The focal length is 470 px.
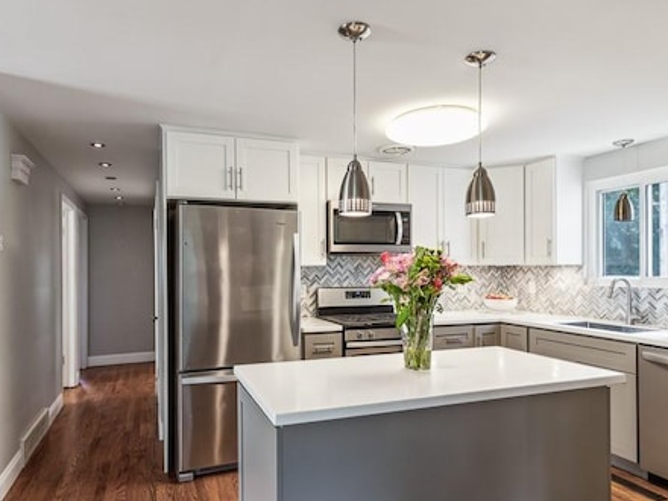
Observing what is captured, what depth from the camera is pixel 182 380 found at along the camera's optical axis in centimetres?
291

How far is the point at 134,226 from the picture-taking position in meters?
6.53

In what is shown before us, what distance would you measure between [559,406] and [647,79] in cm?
167

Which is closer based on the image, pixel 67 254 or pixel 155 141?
pixel 155 141

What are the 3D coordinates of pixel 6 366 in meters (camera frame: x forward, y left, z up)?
(2.72, 1.96, -0.70)

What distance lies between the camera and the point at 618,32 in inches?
74.3

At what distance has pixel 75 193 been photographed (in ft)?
17.3

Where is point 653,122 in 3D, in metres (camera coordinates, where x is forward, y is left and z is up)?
(3.06, -2.00, 0.80)

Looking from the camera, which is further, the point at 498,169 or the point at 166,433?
the point at 498,169

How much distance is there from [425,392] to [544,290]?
319 cm

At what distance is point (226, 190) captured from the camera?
10.2 feet

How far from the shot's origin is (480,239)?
4.40m

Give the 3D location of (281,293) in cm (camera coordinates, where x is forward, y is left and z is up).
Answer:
(318, 36, -30)

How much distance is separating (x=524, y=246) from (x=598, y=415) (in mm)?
2454

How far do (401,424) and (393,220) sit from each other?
2449 millimetres

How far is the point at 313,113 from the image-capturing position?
2816 millimetres

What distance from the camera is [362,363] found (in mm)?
2037

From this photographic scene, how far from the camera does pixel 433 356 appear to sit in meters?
2.21

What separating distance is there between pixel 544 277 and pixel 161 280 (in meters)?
3.29

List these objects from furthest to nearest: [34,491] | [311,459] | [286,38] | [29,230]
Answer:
[29,230] → [34,491] → [286,38] → [311,459]

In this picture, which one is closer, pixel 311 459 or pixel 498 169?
pixel 311 459

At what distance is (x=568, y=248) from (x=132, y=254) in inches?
211

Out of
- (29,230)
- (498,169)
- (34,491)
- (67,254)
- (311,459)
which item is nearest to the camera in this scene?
(311,459)
